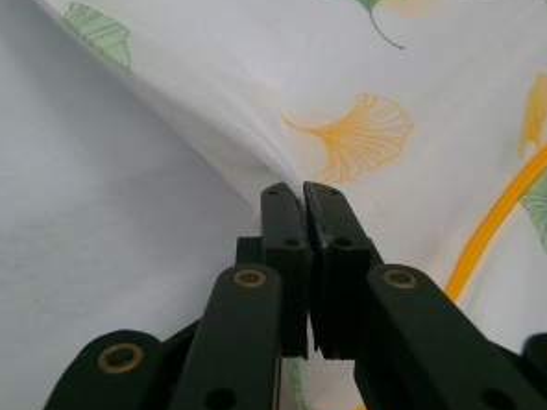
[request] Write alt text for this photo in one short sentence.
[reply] Black gripper jaws meet at a fold in white leaf-print fabric.
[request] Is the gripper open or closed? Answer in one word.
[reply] Closed
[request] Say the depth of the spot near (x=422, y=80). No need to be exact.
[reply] Roughly 20 cm from the viewpoint.
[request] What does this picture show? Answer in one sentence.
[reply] A black gripper with its jaws together is at a fold of white fabric printed with yellow and green leaves, with a curved orange strip on the right.
